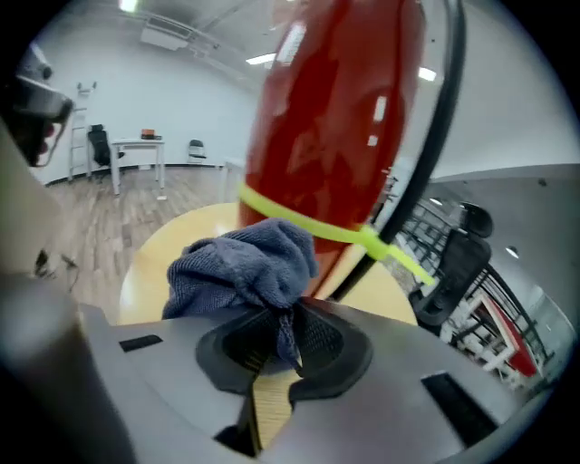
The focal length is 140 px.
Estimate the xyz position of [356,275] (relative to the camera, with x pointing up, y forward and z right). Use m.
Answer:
(-0.041, 0.114, 0.062)

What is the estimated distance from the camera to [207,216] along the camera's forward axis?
1.108ft

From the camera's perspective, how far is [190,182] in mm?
2359

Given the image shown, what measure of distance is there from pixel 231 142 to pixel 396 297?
16.931ft

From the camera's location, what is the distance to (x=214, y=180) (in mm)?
2895

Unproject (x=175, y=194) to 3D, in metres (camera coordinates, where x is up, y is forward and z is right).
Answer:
(0.571, 1.778, -1.790)

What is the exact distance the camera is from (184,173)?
106.25 inches

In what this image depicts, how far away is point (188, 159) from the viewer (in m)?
3.12

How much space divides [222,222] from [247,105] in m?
5.24

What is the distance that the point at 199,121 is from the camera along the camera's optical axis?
9.017 ft

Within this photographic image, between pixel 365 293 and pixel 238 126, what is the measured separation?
5.23 meters

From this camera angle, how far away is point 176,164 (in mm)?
2879

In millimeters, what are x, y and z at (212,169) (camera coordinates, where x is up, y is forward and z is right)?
(1877, 3679, -2314)

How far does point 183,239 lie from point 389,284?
1.768ft

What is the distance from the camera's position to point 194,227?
0.933ft

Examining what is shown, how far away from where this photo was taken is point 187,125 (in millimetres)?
2545
